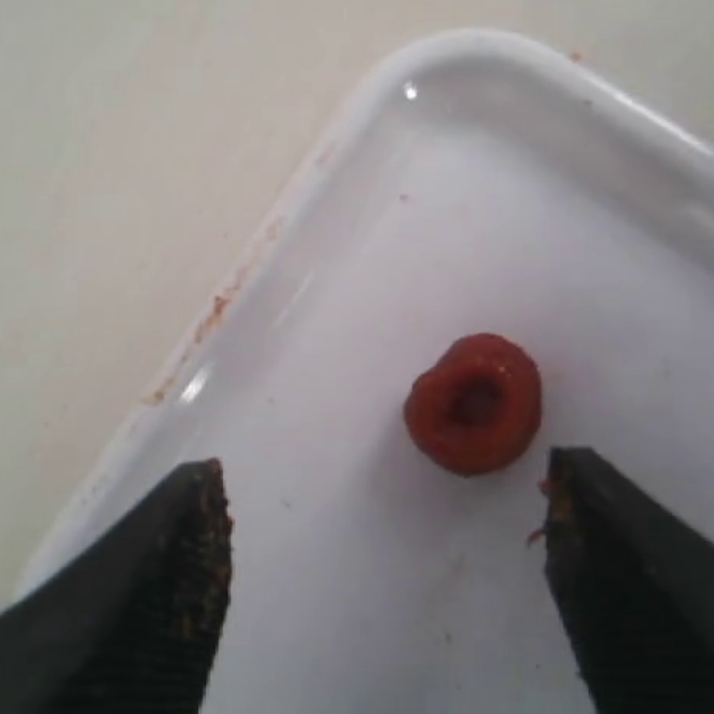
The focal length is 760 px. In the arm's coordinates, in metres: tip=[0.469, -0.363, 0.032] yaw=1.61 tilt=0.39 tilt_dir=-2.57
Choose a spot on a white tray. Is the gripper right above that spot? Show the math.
White tray: pixel (490, 188)
Spot straight below the gripper: (414, 461)
Offset right in the picture ≈ 0.013 m
Offset up in the picture ≈ 0.057 m
Picture right, in the arm's axes = (cos(yaw), sin(yaw)) = (cos(1.61), sin(1.61)) = (-0.039, 0.999)
Picture up, in the arm's axes = (-sin(yaw), cos(yaw)) = (-0.999, -0.039)
Move = offset right × picture right + offset up × picture up = 0.013 × (-0.039, 0.999) + 0.057 × (-0.999, -0.039) = (-0.057, 0.011) m
New position = tip + move = (0.469, -0.363) + (-0.057, 0.011) = (0.412, -0.352) m
Distance to move = √((-0.057)² + 0.011²) = 0.058 m
Lined up (within 0.02 m)? 0.058 ≥ 0.02, so no
